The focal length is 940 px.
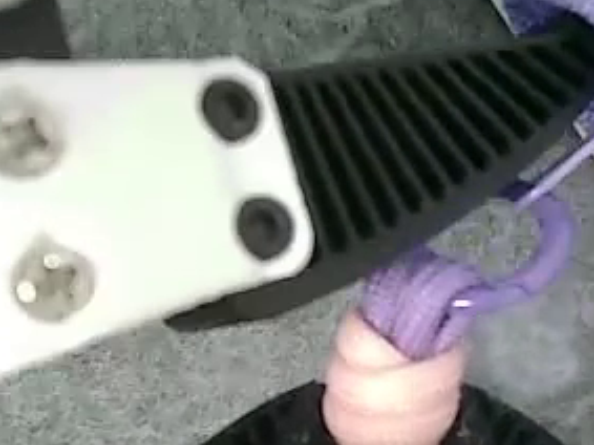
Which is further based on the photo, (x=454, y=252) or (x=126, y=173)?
(x=454, y=252)

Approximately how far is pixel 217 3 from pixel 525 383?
124 millimetres

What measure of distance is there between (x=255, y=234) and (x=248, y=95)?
12 mm

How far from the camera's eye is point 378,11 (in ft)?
0.760

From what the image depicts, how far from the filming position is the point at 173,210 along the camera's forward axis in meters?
0.078

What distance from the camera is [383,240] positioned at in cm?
9.6

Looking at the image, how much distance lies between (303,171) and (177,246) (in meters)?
0.020

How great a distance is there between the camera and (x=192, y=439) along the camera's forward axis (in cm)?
25.2

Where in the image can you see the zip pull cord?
[391,341]

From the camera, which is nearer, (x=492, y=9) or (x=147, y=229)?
(x=147, y=229)

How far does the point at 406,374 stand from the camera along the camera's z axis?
4.48 inches

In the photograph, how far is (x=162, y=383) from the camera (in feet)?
0.818

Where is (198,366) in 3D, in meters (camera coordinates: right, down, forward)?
(-0.025, 0.037, 0.248)

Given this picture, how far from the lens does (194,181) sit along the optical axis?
0.260 ft

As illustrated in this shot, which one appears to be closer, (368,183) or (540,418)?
(368,183)

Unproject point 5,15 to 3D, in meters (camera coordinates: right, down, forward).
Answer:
(-0.021, -0.015, 0.072)

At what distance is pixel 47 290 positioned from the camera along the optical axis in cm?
7.2
